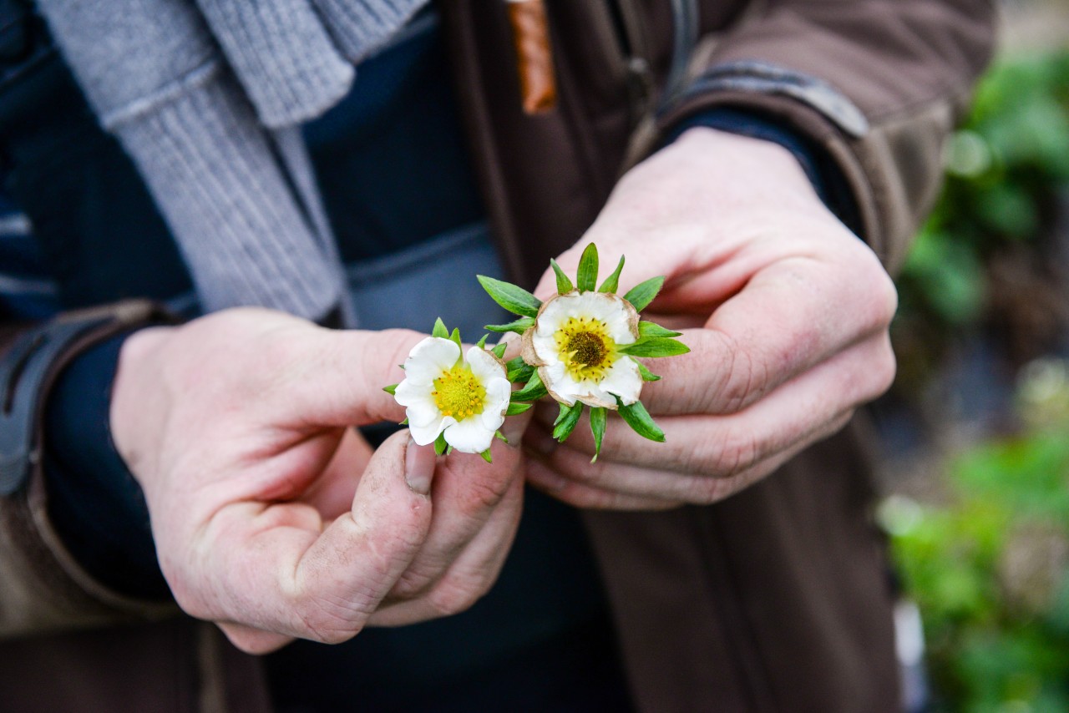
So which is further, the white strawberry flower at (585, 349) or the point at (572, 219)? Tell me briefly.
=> The point at (572, 219), I'd say.
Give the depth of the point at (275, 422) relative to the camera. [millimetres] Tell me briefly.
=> Looks like 303 mm.
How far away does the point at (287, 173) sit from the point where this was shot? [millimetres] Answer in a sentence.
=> It's about 356 mm away.
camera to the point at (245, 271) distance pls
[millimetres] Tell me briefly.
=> 352 mm or so.
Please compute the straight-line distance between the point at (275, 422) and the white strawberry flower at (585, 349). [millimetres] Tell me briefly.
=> Around 98 mm, point to point.
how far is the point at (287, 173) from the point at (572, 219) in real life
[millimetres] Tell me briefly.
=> About 98 mm.
